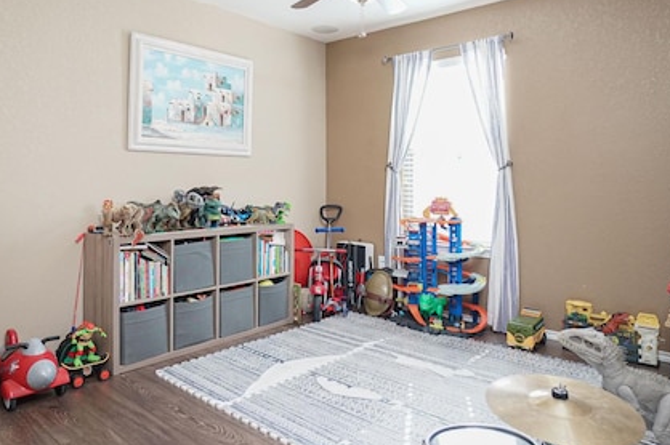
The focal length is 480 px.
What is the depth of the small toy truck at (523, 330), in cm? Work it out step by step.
Edge pixels: (526, 308), (526, 351)
Real span ≈ 31.7 cm
Span in the image = 351 − 308 = 43 px
Distance from the camera = focal length × real span ÷ span in the image = 480 × 31.7 ÷ 43 = 353.9 cm
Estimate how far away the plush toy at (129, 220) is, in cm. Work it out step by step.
Edge pixels: (112, 218), (145, 218)
Real span ≈ 22.4 cm
Span in the image = 145 − 112 = 33 px
Distance from the camera = focal length × real span ÷ span in the image = 480 × 22.4 ÷ 33 = 325.8 cm
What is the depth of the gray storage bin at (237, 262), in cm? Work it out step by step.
Edge pixels: (236, 236), (236, 282)
Real span ≈ 37.1 cm
Span in the image = 282 − 236 = 46 px
Distance from the camera = focal length × real span ÷ span in the image = 480 × 37.1 ÷ 46 = 387.1 cm
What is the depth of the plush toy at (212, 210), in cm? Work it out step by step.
Edge pixels: (213, 190), (213, 227)
Real span ≈ 28.7 cm
Span in the image = 227 − 190 = 37 px
Distance from the camera = focal length × real span ÷ span in the image = 480 × 28.7 ÷ 37 = 372.3 cm
